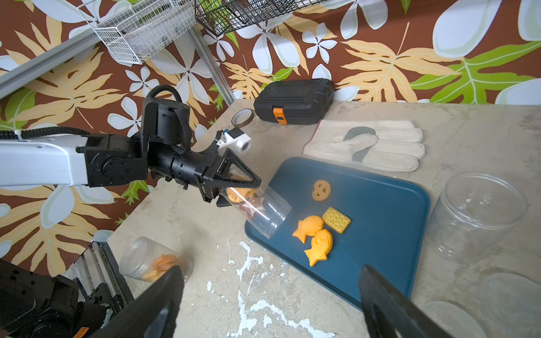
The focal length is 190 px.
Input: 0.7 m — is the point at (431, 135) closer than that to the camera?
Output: Yes
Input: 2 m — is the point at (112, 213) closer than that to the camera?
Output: Yes
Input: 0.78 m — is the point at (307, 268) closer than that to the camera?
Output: Yes
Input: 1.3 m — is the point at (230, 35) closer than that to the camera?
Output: Yes
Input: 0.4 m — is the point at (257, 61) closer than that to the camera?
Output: No
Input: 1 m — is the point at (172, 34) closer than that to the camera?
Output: Yes
